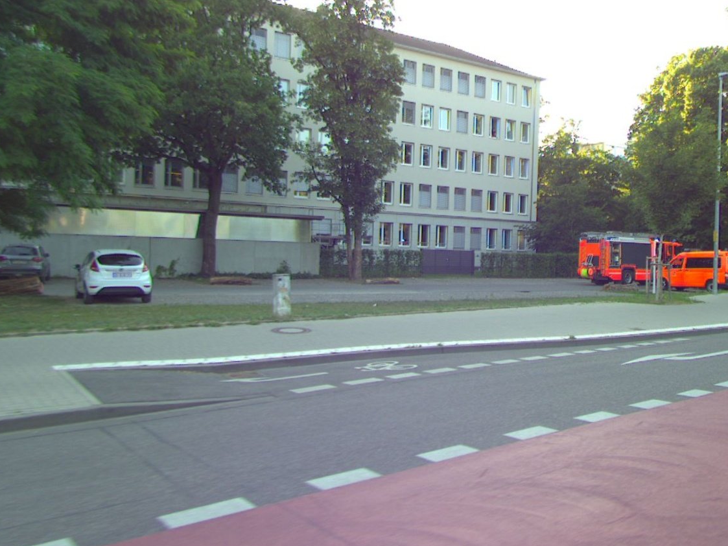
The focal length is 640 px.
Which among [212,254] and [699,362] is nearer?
[699,362]

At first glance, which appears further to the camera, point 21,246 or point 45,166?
point 21,246

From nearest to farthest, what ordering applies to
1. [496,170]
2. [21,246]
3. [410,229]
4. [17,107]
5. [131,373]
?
[131,373]
[17,107]
[21,246]
[410,229]
[496,170]

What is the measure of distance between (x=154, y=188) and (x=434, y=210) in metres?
21.8

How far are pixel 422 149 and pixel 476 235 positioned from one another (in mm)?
8667

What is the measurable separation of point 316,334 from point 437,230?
42.7 metres

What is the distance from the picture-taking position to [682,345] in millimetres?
11524

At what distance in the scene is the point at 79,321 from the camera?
1349cm

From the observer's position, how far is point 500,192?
56507mm

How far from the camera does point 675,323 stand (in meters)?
14.7

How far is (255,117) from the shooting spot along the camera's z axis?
2974cm

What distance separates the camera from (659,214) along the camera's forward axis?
20.6m

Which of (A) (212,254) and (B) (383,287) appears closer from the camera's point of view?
(B) (383,287)

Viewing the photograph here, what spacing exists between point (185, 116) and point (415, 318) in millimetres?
19582

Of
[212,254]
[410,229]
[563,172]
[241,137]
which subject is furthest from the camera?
[563,172]

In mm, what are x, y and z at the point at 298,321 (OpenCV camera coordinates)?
(-1291, 950, 13204)

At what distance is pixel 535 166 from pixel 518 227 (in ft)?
19.0

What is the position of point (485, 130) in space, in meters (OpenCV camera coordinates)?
(10.68, -12.10, 55.53)

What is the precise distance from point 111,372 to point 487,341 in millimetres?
6323

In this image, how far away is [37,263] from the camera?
90.8 ft

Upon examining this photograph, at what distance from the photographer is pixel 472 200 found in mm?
55182

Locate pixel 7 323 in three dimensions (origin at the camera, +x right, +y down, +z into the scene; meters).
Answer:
(-6.43, 0.88, 12.47)

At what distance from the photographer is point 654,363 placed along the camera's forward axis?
936 centimetres
